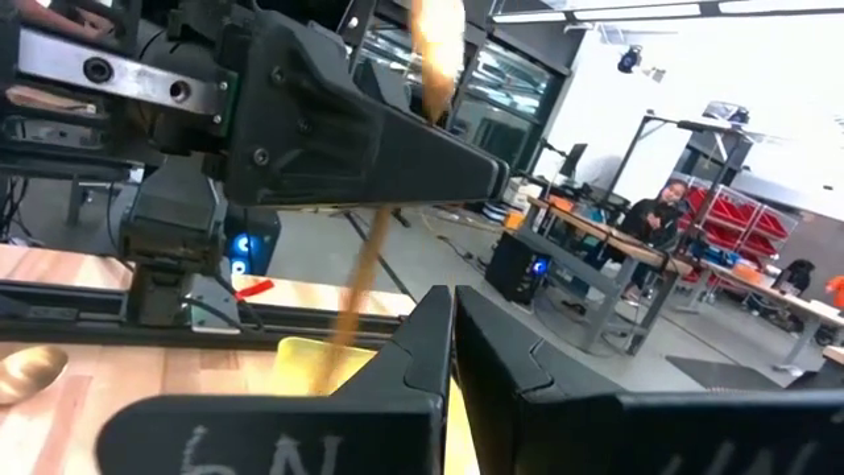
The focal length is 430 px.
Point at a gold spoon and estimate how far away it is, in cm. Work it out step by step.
Pixel: (30, 367)
Endpoints: (21, 350), (39, 392)
Apparent size = sqrt((39 - 21)^2 + (392 - 350)^2) = 46 px
Actual size: about 3.9 cm
Depth = focal length * actual size / apparent size = 430 * 3.9 / 46 = 36.5 cm
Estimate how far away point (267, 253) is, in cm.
192.0
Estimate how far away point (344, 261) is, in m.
3.193
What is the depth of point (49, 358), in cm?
35.3
